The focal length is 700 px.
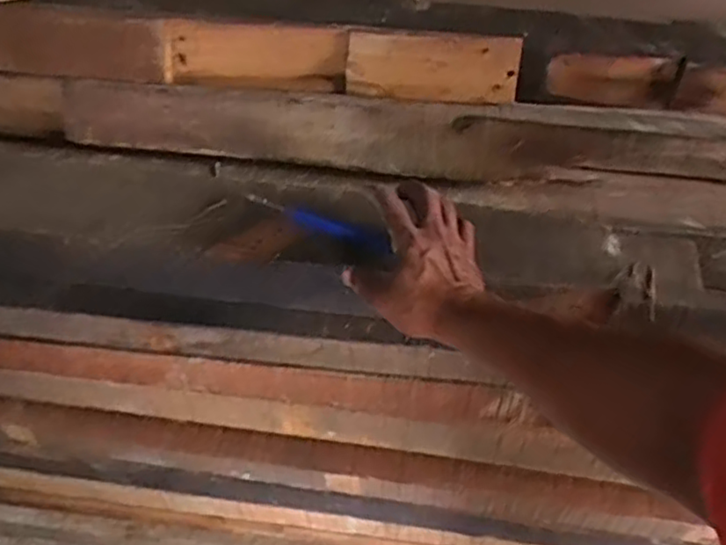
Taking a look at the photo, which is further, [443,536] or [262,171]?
[443,536]

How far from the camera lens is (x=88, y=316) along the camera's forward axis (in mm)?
786

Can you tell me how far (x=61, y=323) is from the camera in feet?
2.631

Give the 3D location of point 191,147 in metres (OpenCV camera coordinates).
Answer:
(-0.201, -0.147, 0.820)

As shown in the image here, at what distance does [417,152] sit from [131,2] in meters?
0.446

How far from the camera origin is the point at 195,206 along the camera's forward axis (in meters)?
0.755

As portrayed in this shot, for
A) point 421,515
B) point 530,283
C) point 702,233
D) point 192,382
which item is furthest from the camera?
point 421,515

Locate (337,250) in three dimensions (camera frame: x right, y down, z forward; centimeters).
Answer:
(-2.4, -2.2, 68.3)

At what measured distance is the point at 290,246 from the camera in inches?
27.55

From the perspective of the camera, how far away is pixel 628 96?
0.831 m

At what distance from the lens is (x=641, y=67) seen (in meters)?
0.807

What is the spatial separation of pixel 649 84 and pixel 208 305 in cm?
56.8

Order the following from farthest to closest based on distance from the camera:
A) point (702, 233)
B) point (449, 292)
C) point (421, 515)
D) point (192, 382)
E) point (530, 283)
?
point (421, 515) > point (192, 382) > point (702, 233) > point (530, 283) > point (449, 292)

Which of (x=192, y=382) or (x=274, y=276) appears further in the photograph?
(x=192, y=382)

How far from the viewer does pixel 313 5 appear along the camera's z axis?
0.897m

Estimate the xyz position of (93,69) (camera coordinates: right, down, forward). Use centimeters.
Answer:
(-31.7, -23.8, 82.4)

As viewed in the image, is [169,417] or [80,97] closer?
[80,97]

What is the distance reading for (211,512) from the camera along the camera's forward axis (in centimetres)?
113.4

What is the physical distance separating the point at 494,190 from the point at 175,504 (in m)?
0.741

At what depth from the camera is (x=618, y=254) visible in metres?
0.701

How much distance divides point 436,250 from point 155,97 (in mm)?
405

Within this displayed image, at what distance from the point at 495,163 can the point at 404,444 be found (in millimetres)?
380

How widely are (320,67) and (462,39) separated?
0.551 ft
